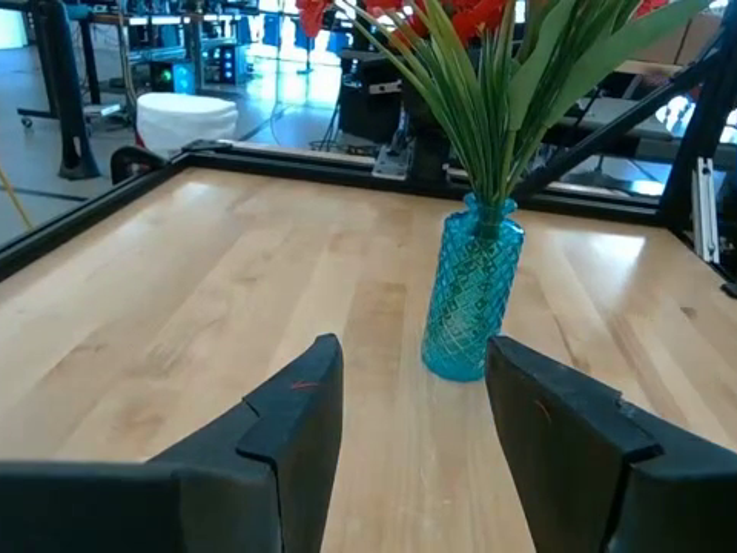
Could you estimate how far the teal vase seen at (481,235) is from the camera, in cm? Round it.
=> ~33 cm.
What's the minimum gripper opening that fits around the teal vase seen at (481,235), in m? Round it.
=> ~0.05 m.
